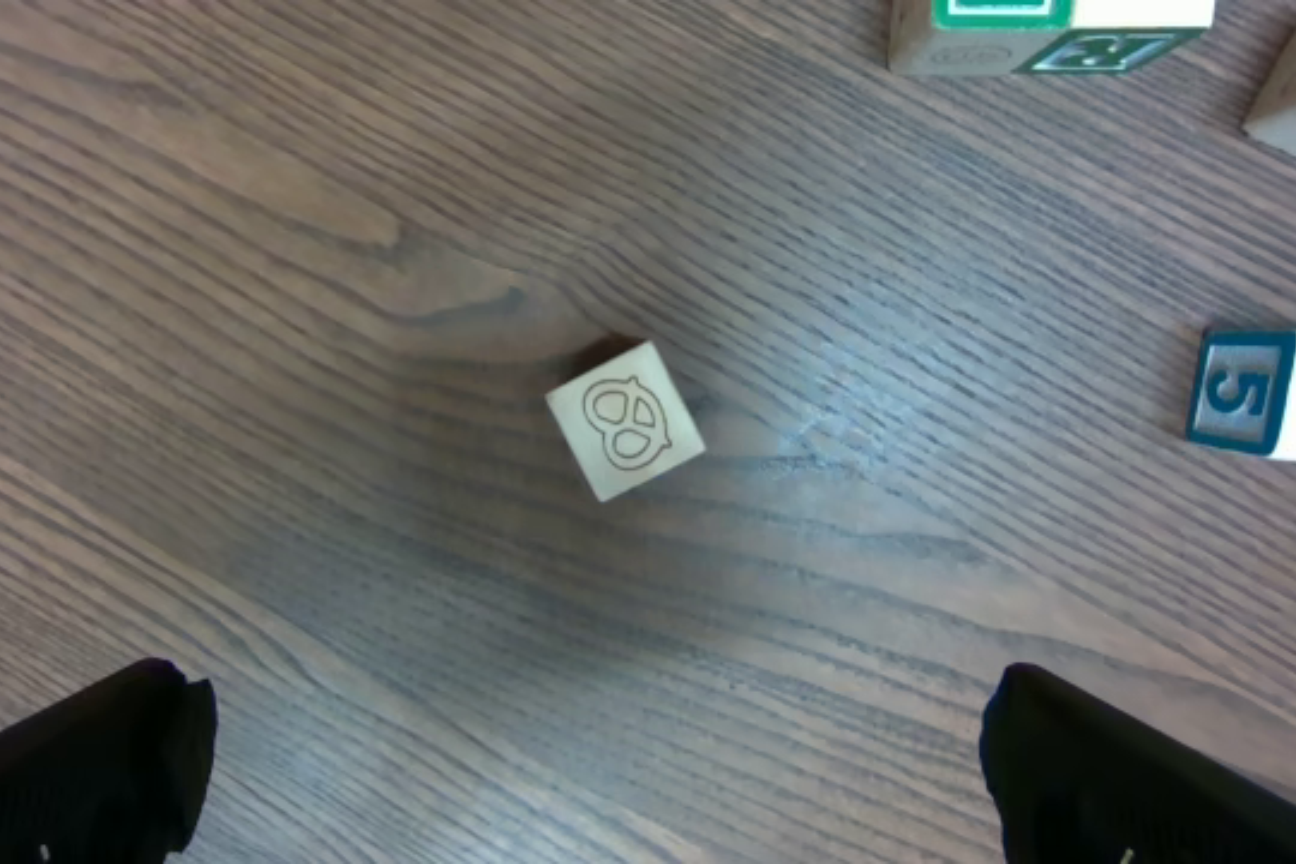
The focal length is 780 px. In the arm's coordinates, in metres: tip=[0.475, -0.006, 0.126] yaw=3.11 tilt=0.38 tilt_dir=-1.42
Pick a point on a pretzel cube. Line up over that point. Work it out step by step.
Pretzel cube: at (625, 421)
Spot straight below the gripper: (597, 513)
Gap right in the image: about 0.007 m
Gap up in the image: about 0.028 m
Image right, in the arm's axes = (cos(yaw), sin(yaw)) = (cos(3.11), sin(3.11)) = (-1.000, 0.032)
Image up, in the arm's axes = (-sin(yaw), cos(yaw)) = (-0.032, -1.000)
Move = gap right * image right + gap up * image up = 0.007 * (-1.000, 0.032) + 0.028 * (-0.032, -1.000) = (-0.008, -0.028) m
Target = tip + move = (0.475, -0.006) + (-0.008, -0.028) = (0.467, -0.034) m
Length of the move = sqrt((-0.008)^2 + (-0.028)^2) = 0.029 m
Lined up to begin with (within 0.02 m)? 0.029 >= 0.02, so no
